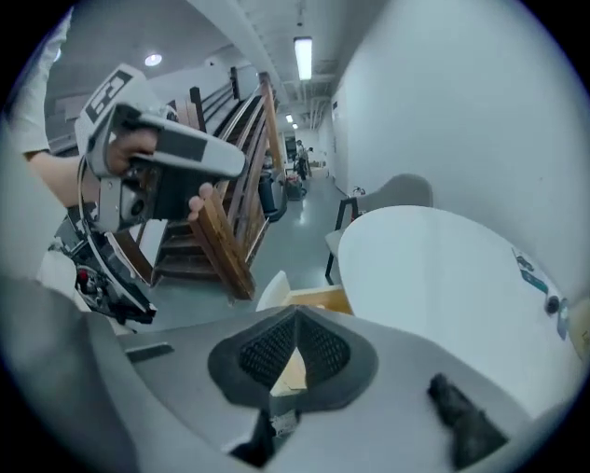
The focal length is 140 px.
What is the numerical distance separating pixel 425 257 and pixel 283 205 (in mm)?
2218

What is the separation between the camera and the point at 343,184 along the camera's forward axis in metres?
2.678

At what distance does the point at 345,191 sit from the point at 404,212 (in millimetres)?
2469

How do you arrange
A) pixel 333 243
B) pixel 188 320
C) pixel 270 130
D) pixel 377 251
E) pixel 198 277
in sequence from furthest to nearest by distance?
pixel 270 130, pixel 198 277, pixel 188 320, pixel 333 243, pixel 377 251

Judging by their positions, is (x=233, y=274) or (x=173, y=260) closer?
(x=233, y=274)

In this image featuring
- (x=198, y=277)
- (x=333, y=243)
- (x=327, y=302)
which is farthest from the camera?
(x=198, y=277)

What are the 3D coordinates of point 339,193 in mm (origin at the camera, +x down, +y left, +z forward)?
(-947, -983, 2946)

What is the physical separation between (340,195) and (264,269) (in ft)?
7.564

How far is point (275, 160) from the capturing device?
2.374m

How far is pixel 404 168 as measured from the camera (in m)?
0.794

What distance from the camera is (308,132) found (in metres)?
3.551

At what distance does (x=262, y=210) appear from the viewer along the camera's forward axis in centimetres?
185.7

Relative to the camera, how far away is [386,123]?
2.828 ft

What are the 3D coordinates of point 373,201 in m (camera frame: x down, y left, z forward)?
(-0.230, -0.505, 0.825)

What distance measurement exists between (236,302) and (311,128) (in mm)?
4509

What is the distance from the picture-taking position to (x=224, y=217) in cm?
78.3

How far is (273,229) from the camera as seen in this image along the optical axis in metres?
1.970

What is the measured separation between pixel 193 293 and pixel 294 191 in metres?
2.354

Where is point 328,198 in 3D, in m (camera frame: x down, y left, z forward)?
(-0.781, -0.683, 2.773)

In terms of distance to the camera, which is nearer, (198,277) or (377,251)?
(377,251)

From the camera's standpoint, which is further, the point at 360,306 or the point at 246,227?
the point at 246,227

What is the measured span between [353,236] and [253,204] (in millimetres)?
1443

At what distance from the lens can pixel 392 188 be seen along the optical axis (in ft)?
2.344
